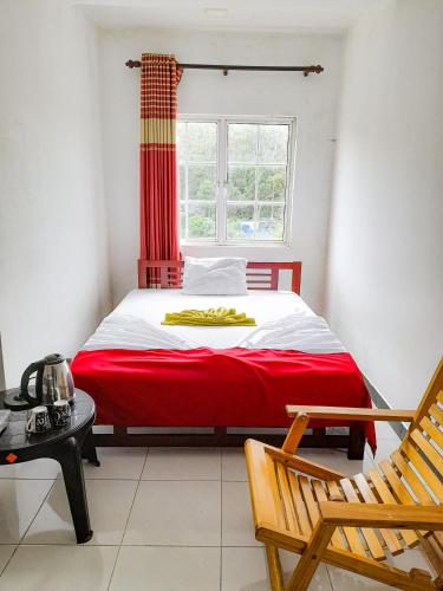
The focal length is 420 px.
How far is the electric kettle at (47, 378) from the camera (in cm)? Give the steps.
Endpoints: (20, 381), (73, 381)
Real size ≈ 22.5 cm
Size in the image = 73 - 20 = 53 px
Distance = focal length × real size / size in the image = 420 × 22.5 / 53 = 178.3 cm
